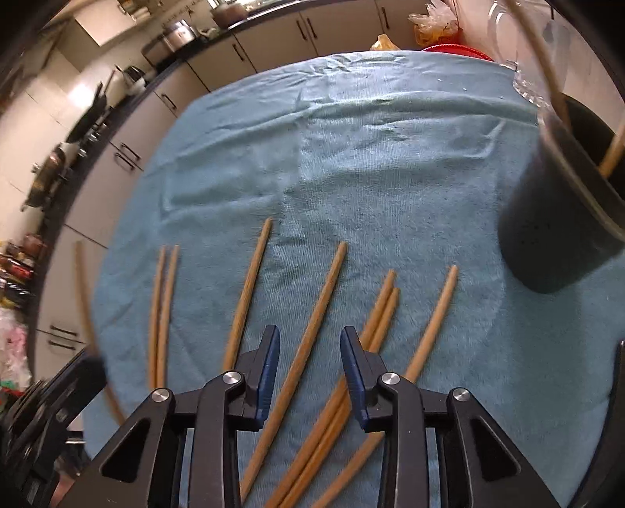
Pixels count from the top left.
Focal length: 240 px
Determine whether the spot at pixel x=314, y=135 or the spot at pixel x=392, y=347 is closer to the camera.
Answer: The spot at pixel x=392, y=347
I'd like the distance from the camera to the spot at pixel x=377, y=92.
Answer: 206 millimetres
Say which is nearer to the lens: the spot at pixel x=266, y=439 or the spot at pixel x=401, y=146.
Answer: The spot at pixel x=266, y=439
